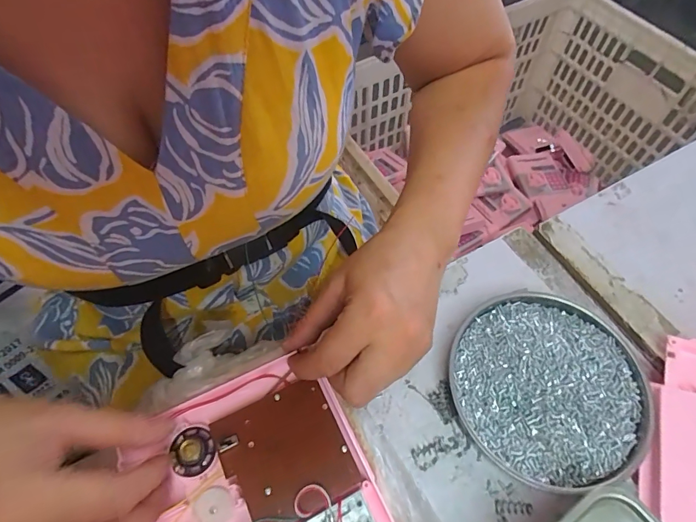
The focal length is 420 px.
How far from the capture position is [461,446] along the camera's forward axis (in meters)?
0.30

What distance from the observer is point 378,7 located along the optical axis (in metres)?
0.25

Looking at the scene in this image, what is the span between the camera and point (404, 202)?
30.1 cm

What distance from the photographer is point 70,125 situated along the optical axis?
19.0 cm

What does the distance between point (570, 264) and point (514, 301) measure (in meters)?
0.07

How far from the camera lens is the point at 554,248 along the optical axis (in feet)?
1.22

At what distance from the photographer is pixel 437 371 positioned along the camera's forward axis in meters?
0.32

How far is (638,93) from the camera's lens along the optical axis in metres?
1.08

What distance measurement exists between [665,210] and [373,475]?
1.180ft

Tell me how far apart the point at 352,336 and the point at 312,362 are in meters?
0.03

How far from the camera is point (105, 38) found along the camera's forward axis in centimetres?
19.0

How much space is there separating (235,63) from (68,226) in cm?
11.7

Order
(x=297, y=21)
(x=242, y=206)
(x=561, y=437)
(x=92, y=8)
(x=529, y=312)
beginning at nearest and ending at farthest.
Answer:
(x=92, y=8) < (x=297, y=21) < (x=242, y=206) < (x=561, y=437) < (x=529, y=312)

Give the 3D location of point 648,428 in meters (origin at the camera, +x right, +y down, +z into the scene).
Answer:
(0.203, 0.113, 0.283)

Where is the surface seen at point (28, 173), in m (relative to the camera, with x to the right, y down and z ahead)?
(-0.145, -0.040, 0.190)

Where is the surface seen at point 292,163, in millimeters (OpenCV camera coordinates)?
(-33, -59, 253)

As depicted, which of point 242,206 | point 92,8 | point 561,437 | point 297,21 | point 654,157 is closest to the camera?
point 92,8

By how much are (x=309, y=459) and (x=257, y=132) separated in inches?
7.68

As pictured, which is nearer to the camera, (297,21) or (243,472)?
(297,21)

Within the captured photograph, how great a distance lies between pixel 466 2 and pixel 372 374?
0.29 metres

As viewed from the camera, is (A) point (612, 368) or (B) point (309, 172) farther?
(A) point (612, 368)

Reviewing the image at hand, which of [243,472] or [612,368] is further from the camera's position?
[612,368]

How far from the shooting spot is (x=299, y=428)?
0.27 meters
